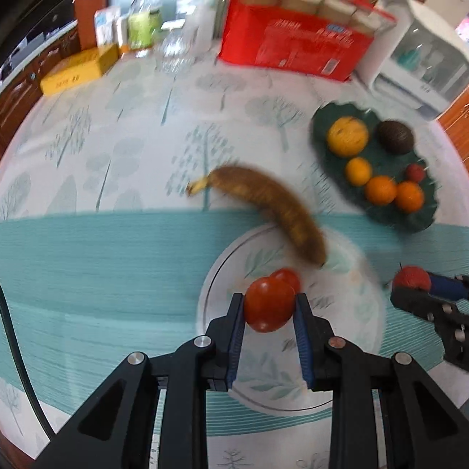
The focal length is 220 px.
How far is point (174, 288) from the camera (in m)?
0.189
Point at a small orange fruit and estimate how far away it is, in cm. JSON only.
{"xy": [380, 189], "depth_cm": 24.2}
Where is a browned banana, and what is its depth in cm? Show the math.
Pixel: (248, 184)
Edge pixels: (208, 174), (323, 238)
Span in the image = √((323 - 208)² + (238 - 174)²) = 132 px
Real span ≈ 12.9 cm
Distance from the camera = focal length × real span / span in the image = 220 × 12.9 / 132 = 21.5 cm
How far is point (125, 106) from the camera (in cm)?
24.1
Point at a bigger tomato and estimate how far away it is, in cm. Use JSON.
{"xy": [270, 298], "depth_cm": 10.7}
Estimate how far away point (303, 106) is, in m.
0.314
